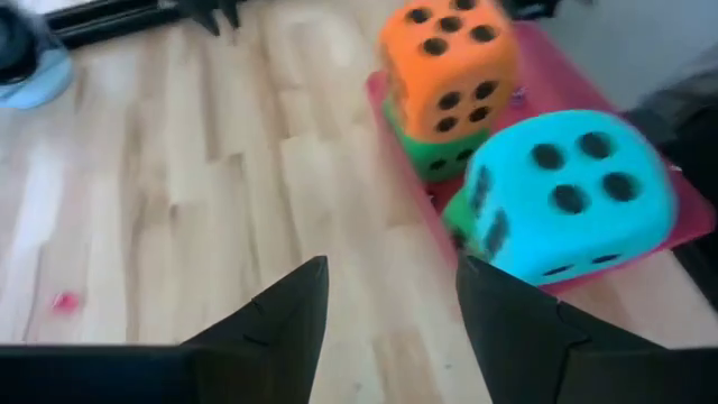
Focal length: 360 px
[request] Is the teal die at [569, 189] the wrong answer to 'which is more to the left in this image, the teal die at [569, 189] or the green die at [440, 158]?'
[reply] Yes
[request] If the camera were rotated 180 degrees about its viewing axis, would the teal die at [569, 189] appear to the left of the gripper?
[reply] Yes
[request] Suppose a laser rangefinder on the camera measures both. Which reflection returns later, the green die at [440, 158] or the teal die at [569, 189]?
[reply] The green die
